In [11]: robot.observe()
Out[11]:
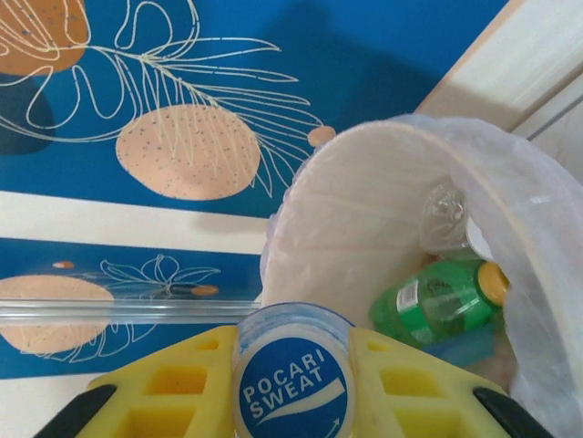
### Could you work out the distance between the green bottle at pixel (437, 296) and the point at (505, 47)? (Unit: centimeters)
Somewhere around 26.6 cm.

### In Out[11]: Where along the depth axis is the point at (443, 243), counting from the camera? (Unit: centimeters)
It's roughly 25.7 cm from the lens.

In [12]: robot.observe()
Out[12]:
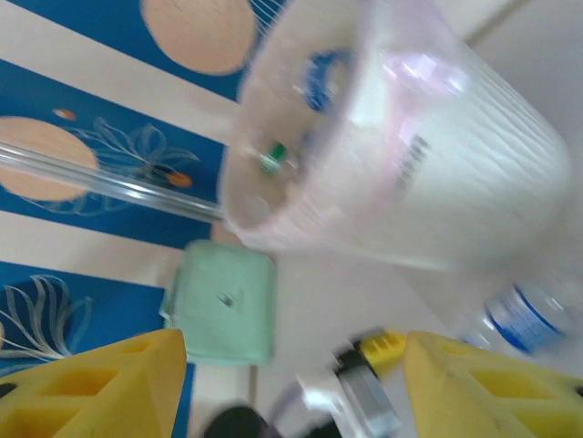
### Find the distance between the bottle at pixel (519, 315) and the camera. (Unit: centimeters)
Around 32.8 cm.

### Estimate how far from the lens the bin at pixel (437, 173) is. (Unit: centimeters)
The bin at pixel (437, 173) sits about 27.1 cm away.

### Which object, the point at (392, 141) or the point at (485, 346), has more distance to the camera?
The point at (485, 346) is the farther one.

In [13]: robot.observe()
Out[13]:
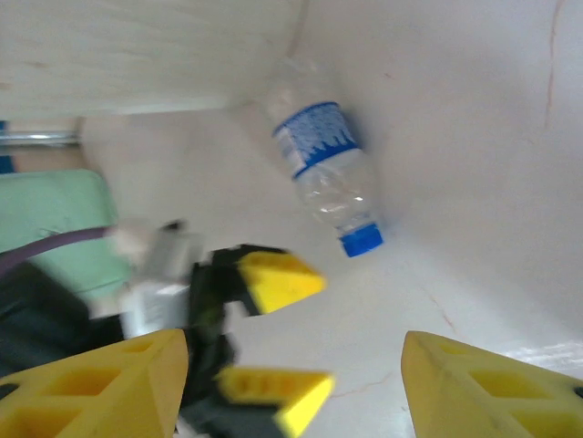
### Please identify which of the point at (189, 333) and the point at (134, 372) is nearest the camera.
Pretty sure it's the point at (134, 372).

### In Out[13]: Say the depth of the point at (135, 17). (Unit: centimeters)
Close to 21.5 cm.

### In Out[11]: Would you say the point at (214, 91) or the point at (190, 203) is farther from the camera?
The point at (190, 203) is further.

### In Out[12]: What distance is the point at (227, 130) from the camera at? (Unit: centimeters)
It's 74.6 cm away.

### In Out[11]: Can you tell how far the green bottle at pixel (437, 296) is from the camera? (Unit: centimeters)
About 25.4 cm from the camera.

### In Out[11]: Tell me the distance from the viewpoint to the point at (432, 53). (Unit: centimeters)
Somewhere near 34.6 cm.

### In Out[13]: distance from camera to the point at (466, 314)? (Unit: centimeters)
The camera is 25.1 cm from the point at (466, 314).

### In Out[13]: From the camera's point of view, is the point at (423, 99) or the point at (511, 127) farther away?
My answer is the point at (423, 99).

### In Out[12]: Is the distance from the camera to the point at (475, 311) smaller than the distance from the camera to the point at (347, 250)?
no

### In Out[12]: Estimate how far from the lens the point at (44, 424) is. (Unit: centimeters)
About 6.0 cm from the camera.

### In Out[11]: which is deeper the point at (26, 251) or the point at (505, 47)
Probably the point at (26, 251).

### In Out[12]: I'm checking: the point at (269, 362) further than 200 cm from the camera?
no

